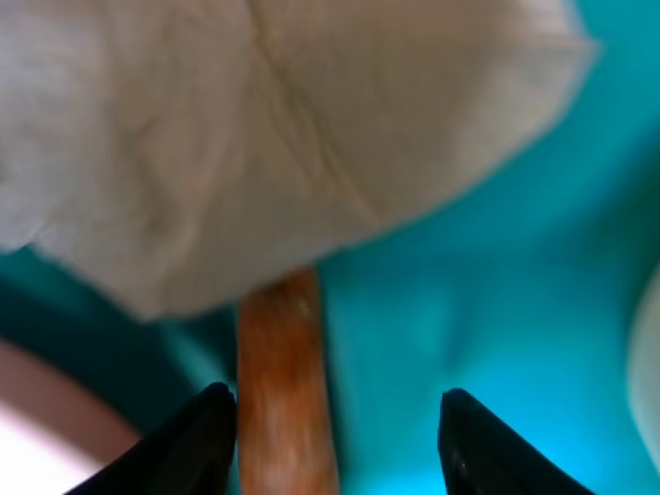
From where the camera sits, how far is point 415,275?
3.62 inches

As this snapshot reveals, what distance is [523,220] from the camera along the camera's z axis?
87 mm

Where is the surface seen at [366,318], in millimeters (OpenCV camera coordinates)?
(8, 15, 96)

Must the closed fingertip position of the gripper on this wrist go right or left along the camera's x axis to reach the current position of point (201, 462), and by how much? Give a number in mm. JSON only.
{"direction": "left", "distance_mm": 22}

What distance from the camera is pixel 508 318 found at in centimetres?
9.7

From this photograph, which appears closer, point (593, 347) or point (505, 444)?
point (505, 444)

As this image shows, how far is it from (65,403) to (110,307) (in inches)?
0.83

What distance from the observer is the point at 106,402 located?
0.104 metres

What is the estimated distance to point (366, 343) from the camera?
99 mm

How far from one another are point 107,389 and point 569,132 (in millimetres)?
111

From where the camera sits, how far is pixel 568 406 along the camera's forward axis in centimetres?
10.8

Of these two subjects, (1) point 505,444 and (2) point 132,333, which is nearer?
(1) point 505,444

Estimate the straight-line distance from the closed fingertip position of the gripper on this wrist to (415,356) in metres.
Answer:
0.021

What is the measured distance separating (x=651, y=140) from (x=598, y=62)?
1.9 centimetres

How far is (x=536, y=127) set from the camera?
0.261ft

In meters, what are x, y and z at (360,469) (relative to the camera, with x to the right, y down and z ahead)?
(0.008, 0.058, 0.116)

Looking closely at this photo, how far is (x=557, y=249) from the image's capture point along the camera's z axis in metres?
0.090

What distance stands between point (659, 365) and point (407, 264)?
0.223ft

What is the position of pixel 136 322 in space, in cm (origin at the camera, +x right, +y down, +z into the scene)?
(-4.1, 1.6, 9.5)

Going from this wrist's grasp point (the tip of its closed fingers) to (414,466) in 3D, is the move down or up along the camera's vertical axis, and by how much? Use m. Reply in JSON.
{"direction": "down", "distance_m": 0.024}

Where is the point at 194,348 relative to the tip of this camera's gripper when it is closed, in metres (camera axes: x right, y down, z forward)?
(-0.031, -0.012, 0.003)

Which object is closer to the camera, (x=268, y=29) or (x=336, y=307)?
(x=268, y=29)

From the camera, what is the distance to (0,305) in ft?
0.304
